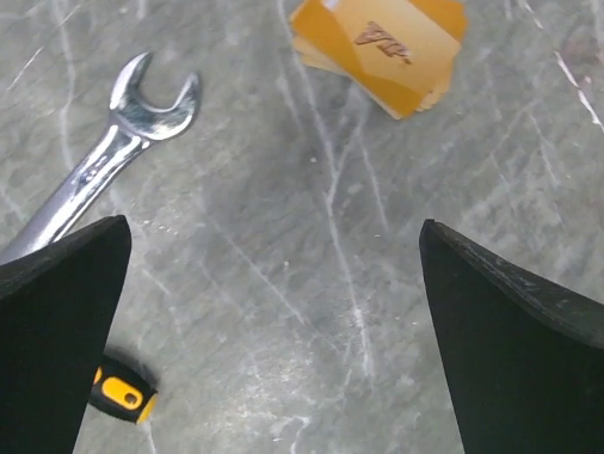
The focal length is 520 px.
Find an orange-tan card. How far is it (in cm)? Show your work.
Location: (356, 20)
Edges: (347, 73), (407, 0)
Span in pixels = sqrt((407 - 347)^2 + (73 - 0)^2) = 94 px
Real span ≈ 5.4 cm
Distance from the camera = focal length * real span / span in pixels = 520 * 5.4 / 94 = 29.9 cm
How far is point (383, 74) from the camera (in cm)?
29.3
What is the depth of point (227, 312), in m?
0.298
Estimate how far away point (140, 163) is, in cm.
29.3
